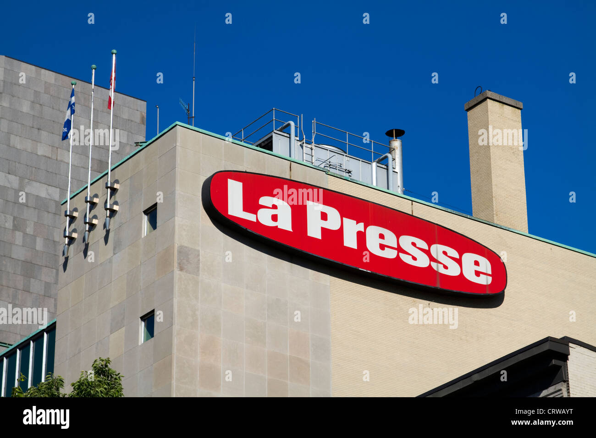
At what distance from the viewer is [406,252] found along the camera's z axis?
40.1m

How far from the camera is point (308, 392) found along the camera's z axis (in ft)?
116

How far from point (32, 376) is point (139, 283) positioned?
340 inches

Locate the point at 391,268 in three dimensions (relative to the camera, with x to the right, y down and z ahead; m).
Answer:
(3.59, 1.89, 39.25)

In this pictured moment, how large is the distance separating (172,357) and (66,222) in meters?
9.91

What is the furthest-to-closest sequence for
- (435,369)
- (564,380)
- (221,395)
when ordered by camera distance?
1. (435,369)
2. (221,395)
3. (564,380)

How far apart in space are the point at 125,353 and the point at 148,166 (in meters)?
6.73

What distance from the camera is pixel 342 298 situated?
37.8m

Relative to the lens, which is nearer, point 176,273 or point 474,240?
point 176,273

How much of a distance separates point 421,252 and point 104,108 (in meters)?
37.9

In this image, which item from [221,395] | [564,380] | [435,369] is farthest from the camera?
[435,369]

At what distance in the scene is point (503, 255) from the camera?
144 ft

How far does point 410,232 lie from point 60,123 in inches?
1389

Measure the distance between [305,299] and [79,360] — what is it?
28.1ft

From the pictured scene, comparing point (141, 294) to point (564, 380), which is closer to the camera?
point (564, 380)

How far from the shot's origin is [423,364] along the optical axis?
39094 millimetres

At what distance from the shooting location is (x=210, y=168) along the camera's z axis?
3622cm

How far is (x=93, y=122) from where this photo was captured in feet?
234

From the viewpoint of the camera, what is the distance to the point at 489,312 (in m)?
42.2

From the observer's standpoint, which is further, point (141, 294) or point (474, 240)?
point (474, 240)

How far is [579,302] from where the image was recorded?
151 ft

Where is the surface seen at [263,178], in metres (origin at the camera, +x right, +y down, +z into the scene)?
(-1.25, -1.47, 37.06)
